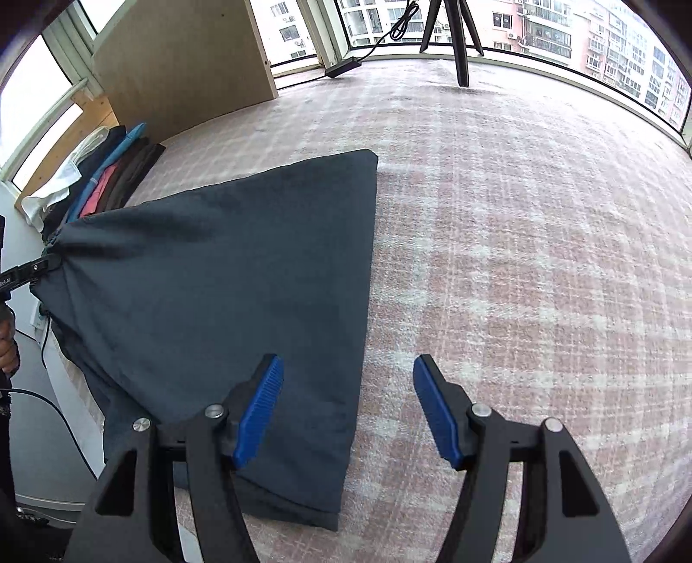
The z-distance from the camera to the spot at pixel (353,389) is 13.7 centimeters.
The spot at pixel (302,360) has a depth from the camera of 15.0 centimeters.
Of the spot at pixel (120,287) and the spot at pixel (398,456), the camera is closer to the spot at pixel (398,456).
Comparing the spot at pixel (165,342) and the spot at pixel (229,423), the more distant object is the spot at pixel (165,342).
The direct distance between the spot at pixel (229,423) and the spot at pixel (254,388) works out to 1.9 centimeters.
